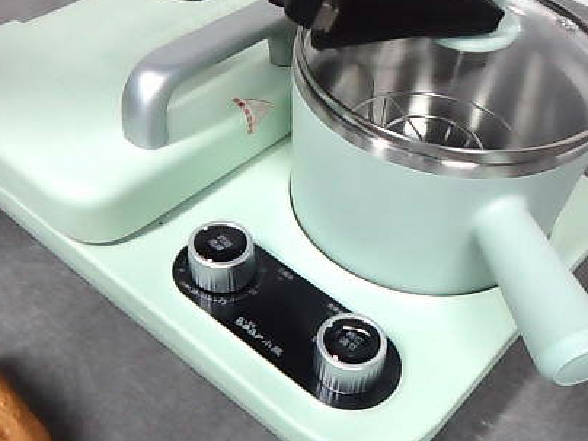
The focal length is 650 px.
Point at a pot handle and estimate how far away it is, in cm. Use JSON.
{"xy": [568, 339], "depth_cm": 25.1}
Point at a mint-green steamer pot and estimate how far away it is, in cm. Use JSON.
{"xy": [443, 157], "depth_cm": 27.6}
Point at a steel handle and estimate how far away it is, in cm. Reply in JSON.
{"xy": [152, 85], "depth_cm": 33.1}
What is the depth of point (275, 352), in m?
0.314
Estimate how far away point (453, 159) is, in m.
0.276
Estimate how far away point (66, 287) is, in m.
0.400
